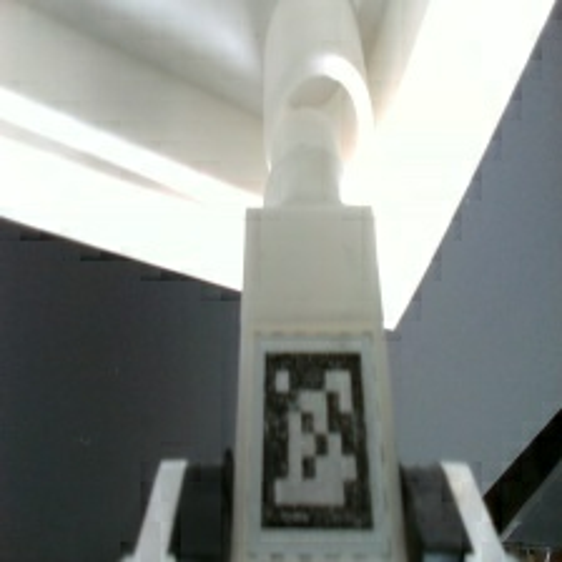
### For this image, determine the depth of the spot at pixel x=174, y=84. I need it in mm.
140 millimeters

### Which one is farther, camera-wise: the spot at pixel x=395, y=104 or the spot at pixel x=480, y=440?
the spot at pixel x=480, y=440

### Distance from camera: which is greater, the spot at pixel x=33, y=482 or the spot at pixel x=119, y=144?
the spot at pixel x=33, y=482

